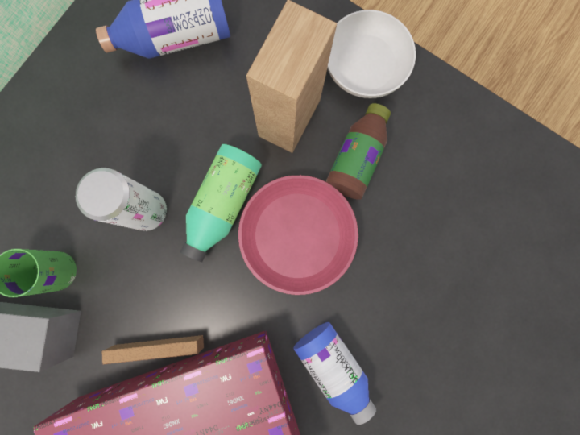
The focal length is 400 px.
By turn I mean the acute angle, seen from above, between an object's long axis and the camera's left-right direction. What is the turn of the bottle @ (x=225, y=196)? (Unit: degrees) 65
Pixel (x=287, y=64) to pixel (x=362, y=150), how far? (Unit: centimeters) 16.3
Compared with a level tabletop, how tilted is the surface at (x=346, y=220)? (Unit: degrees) 59
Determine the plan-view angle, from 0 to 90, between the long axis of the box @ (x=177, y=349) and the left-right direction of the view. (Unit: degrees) 6
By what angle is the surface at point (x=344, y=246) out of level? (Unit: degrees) 54
